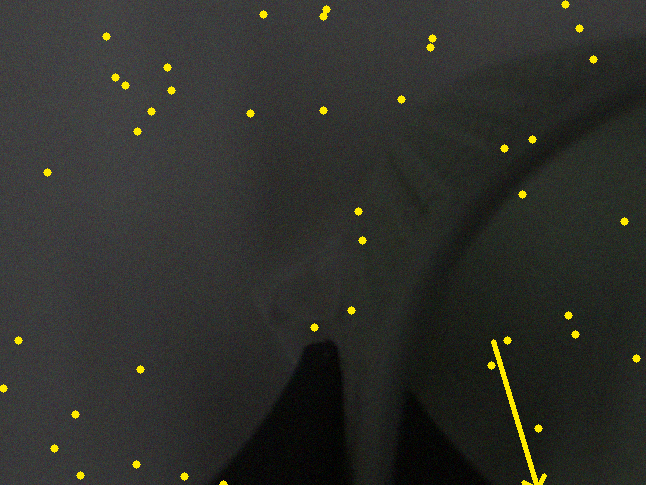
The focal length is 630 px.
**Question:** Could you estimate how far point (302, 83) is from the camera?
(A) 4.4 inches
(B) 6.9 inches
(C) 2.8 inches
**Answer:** B

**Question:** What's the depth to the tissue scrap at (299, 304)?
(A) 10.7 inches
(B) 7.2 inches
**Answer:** B

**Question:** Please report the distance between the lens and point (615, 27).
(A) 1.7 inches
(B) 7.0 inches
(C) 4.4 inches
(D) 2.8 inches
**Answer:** B

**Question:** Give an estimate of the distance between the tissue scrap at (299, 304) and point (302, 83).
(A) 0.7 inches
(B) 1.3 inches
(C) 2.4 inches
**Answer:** C

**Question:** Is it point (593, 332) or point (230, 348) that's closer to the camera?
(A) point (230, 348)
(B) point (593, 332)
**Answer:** B

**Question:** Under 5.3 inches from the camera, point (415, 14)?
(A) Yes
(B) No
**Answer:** B

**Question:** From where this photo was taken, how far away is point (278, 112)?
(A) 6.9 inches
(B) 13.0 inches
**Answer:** A

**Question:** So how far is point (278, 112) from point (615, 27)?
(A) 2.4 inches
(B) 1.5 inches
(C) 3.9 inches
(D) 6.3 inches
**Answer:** C

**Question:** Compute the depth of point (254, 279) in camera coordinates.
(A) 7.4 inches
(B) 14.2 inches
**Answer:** A

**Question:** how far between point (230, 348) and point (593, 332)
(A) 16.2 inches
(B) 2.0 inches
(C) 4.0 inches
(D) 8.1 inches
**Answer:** C

